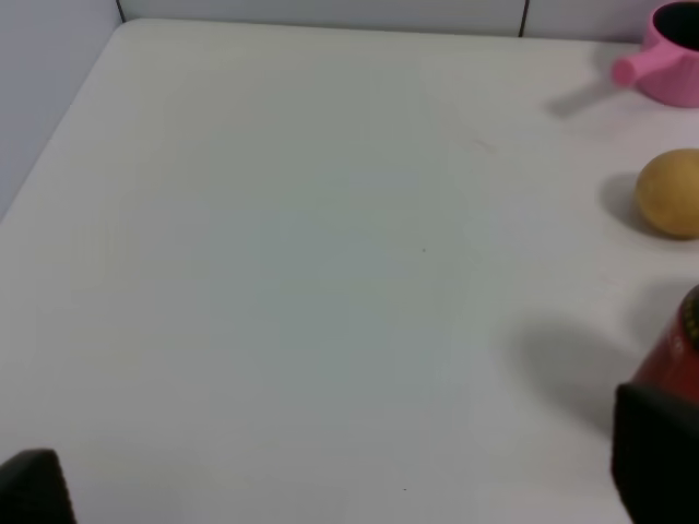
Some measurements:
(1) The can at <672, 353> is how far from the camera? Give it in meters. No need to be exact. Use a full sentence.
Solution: The camera is separated from the can at <672, 353> by 0.33 meters.
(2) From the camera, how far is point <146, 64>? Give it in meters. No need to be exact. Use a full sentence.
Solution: Measured from the camera, point <146, 64> is 0.66 meters away.
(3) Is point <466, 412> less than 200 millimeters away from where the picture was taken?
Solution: nope
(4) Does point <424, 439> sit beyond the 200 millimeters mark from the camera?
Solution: yep
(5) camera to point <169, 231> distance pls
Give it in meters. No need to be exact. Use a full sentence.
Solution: The distance between the lens and point <169, 231> is 0.51 meters.
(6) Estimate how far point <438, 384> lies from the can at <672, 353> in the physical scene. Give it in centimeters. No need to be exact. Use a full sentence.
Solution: From the can at <672, 353> to point <438, 384> it is 14 centimeters.
